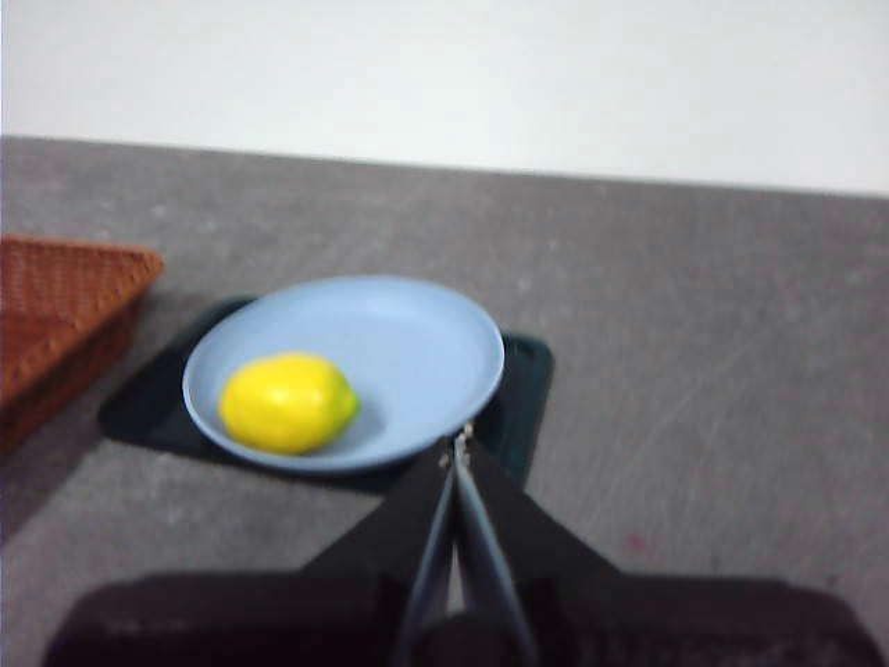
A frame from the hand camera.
Width of the lemon please.
Options: 4 cm | 7 cm
7 cm
What's the as-the-crow-flies distance from the plate seen at [418, 349] to the black tray seen at [528, 384]?
Options: 4 cm | 8 cm | 29 cm | 15 cm
8 cm
